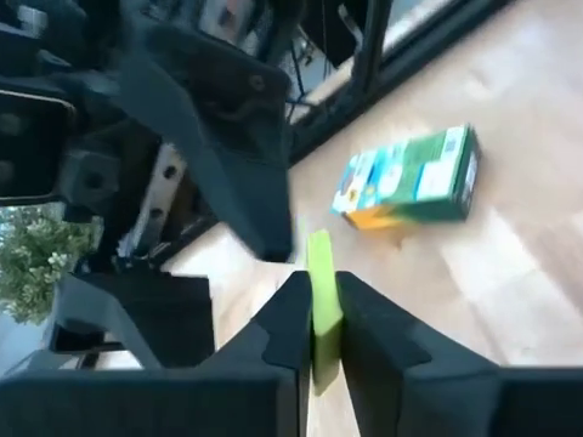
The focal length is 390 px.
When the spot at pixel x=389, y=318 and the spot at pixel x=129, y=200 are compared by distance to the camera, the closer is the spot at pixel x=389, y=318.
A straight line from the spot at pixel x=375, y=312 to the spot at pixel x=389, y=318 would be 4 millimetres long.
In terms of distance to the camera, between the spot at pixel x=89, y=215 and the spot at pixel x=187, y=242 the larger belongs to the spot at pixel x=187, y=242.
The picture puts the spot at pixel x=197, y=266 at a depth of 536 millimetres.
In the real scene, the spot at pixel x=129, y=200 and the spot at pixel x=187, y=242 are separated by 451 millimetres, point to point.
